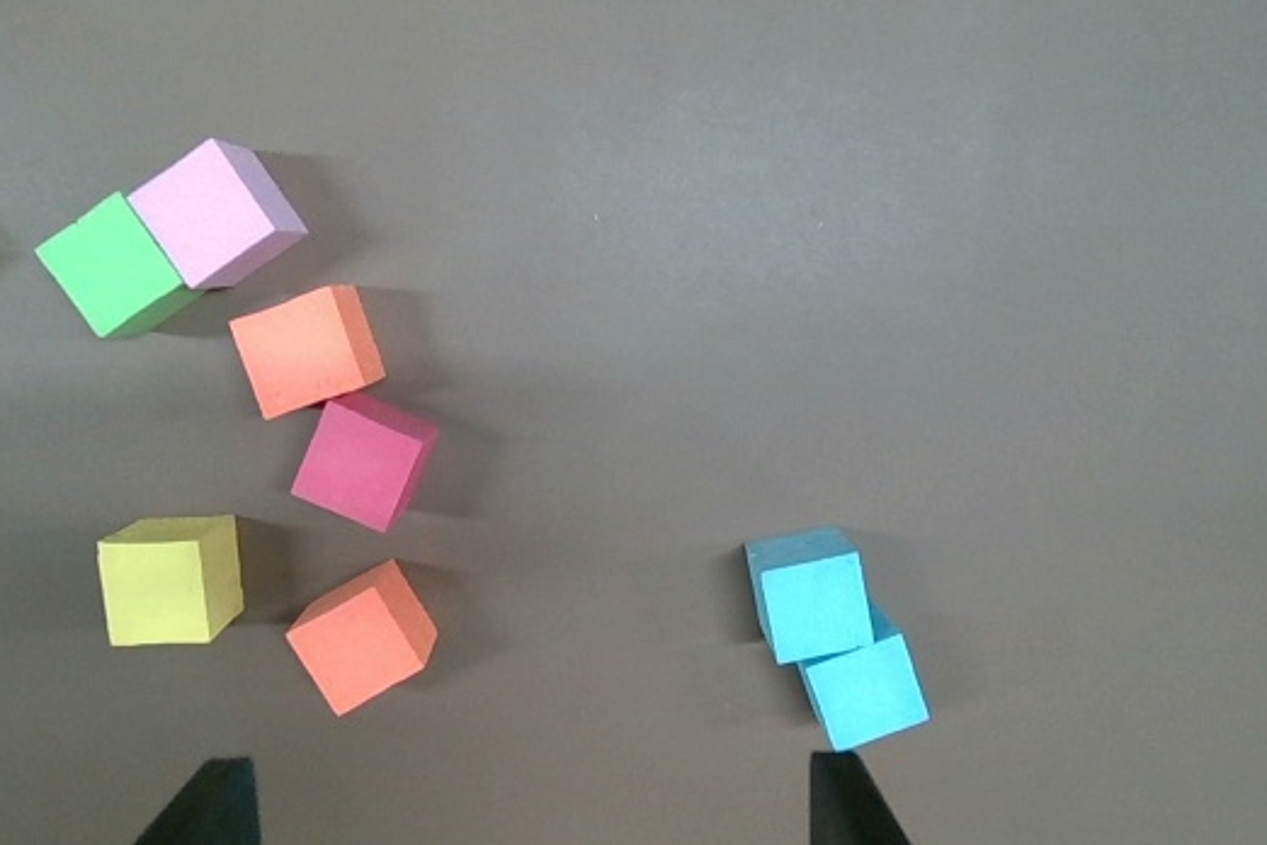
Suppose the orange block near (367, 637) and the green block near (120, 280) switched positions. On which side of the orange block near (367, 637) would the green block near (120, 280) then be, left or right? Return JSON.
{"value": "right"}
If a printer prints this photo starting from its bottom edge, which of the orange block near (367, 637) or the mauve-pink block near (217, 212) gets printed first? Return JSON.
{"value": "the orange block"}
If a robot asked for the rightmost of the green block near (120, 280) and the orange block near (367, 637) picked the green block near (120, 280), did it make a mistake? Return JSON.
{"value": "yes"}
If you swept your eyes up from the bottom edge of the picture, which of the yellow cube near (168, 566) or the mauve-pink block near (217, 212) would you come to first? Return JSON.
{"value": "the yellow cube"}
